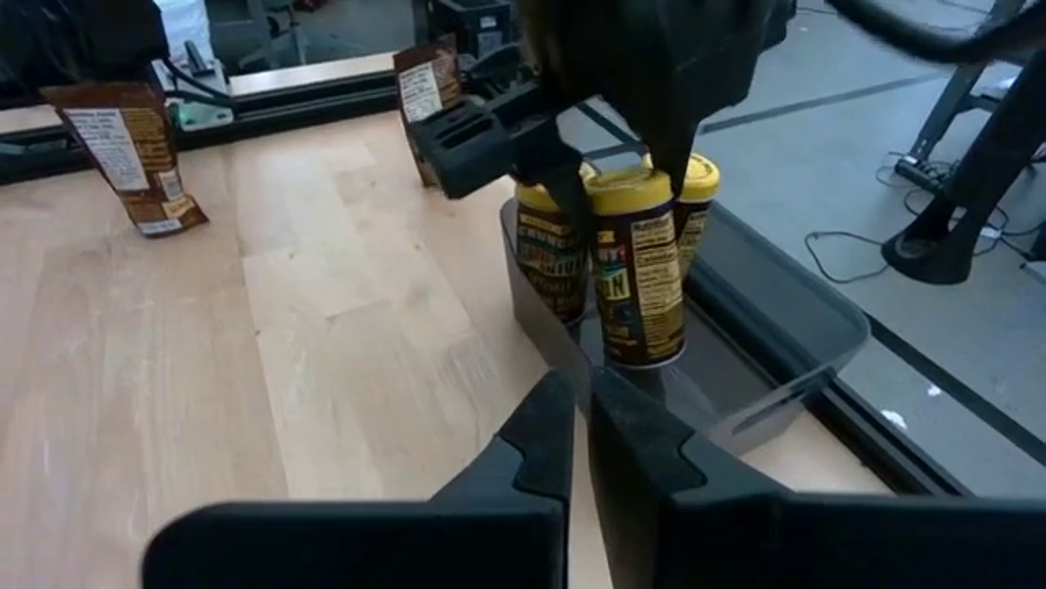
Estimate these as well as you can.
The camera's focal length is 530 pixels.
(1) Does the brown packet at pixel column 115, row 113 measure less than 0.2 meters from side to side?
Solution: Yes
